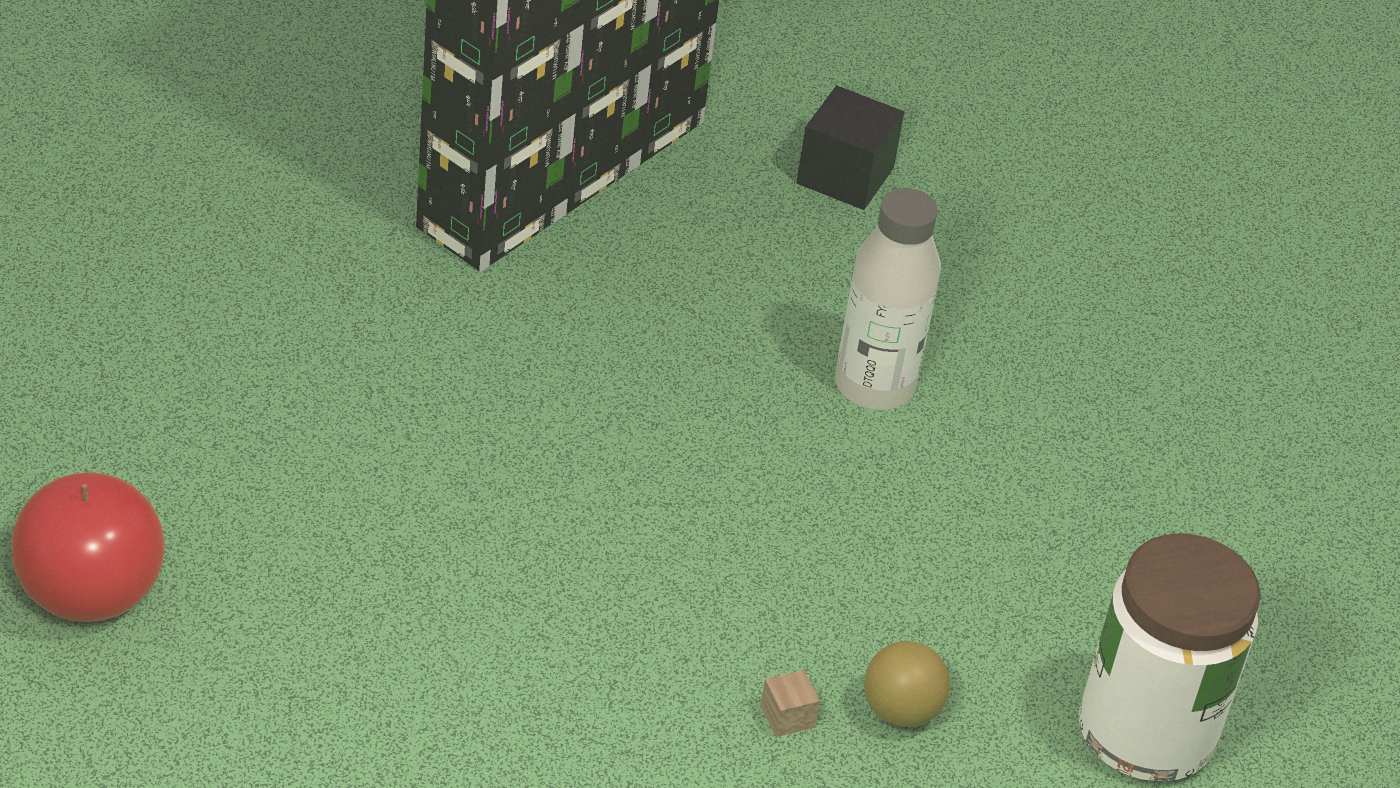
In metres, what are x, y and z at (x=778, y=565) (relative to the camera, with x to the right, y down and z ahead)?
(0.041, 0.089, 1.645)

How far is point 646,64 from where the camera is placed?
5.894 ft

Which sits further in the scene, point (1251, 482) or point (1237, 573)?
point (1251, 482)

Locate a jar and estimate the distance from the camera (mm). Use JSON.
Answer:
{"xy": [1170, 657], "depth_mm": 1498}

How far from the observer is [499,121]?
5.596 ft

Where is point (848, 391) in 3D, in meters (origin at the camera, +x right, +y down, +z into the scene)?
(0.082, -0.001, 1.733)

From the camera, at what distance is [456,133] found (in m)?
1.73

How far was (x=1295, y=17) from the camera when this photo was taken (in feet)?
6.62

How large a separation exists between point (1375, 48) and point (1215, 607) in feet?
2.06

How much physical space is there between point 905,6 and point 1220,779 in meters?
0.61

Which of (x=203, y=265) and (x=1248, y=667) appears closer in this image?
(x=1248, y=667)

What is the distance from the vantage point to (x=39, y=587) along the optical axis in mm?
1536

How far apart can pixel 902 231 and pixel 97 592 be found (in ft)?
1.49

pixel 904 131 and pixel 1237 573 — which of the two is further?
pixel 904 131

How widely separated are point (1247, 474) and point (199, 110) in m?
0.64

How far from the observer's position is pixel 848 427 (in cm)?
172.1

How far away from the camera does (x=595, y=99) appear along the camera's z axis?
1.77 m

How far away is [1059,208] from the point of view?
1.87m
